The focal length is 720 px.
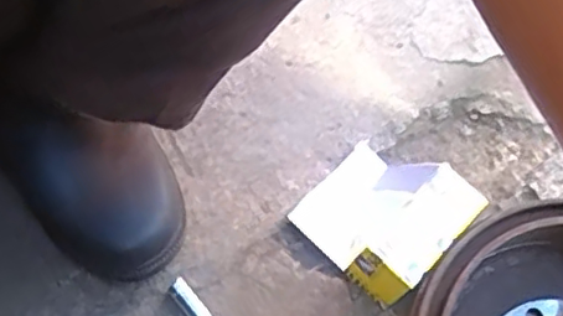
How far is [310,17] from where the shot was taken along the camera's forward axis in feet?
2.269

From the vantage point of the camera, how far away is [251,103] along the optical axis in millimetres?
650

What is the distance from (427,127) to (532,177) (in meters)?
0.103

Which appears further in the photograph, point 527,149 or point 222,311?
point 527,149

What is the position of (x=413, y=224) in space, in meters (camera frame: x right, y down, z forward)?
(0.107, 0.054, 0.591)

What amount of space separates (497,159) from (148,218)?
32.7cm

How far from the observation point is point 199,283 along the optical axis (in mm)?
581

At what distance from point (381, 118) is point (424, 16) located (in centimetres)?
12.4

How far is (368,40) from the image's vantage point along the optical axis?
691 millimetres

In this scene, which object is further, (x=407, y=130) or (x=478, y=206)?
(x=407, y=130)

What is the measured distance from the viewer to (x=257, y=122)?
64.4 centimetres

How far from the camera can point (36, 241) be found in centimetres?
57.3

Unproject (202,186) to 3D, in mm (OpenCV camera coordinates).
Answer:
(-67, 24, 617)

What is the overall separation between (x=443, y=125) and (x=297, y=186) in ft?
0.508

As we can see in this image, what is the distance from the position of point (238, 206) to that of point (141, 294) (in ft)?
0.358

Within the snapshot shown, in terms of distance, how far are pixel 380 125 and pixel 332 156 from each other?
54mm

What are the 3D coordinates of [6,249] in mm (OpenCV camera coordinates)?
(-220, 73, 570)

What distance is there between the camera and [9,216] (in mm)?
571

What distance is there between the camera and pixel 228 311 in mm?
576

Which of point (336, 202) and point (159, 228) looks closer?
point (159, 228)

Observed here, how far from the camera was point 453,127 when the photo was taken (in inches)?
26.69
